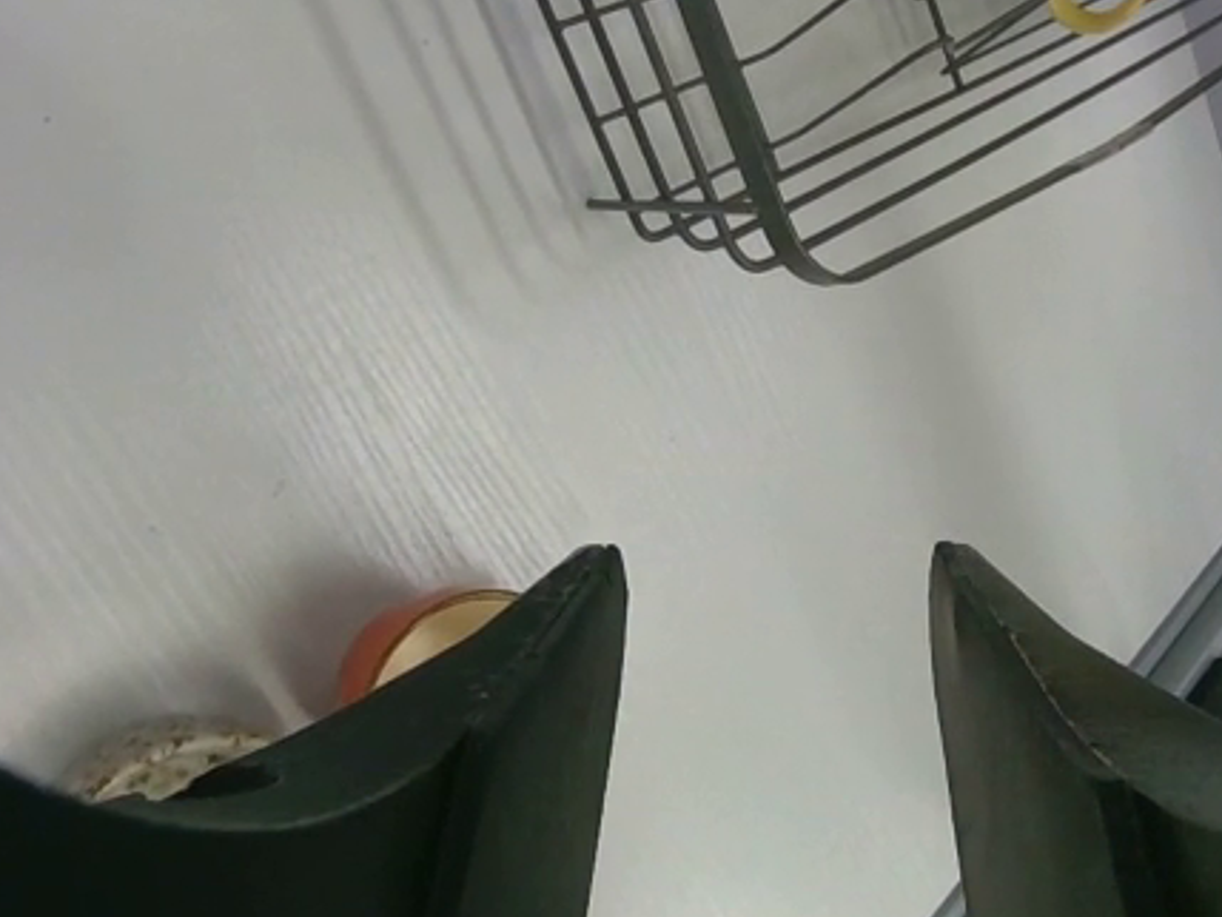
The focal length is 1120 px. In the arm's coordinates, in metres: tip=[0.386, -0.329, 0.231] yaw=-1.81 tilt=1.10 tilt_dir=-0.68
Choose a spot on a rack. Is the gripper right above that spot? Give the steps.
Rack: pixel (804, 95)
Going straight down, the gripper lands at: (306, 542)
Offset right in the picture ≈ 0.176 m
Offset up in the picture ≈ 0.168 m
Picture right, in the arm's axes = (cos(yaw), sin(yaw)) = (cos(-1.81), sin(-1.81)) = (-0.237, -0.972)
Picture up, in the arm's axes = (-sin(yaw), cos(yaw)) = (0.972, -0.237)
Move = offset right × picture right + offset up × picture up = 0.176 × (-0.237, -0.972) + 0.168 × (0.972, -0.237) = (0.122, -0.211) m
Goal = tip + move = (0.386, -0.329) + (0.122, -0.211) = (0.508, -0.540) m
Length of the move = √(0.122² + (-0.211)²) = 0.244 m
Lined up (within 0.02 m)? 0.244 ≥ 0.02, so no
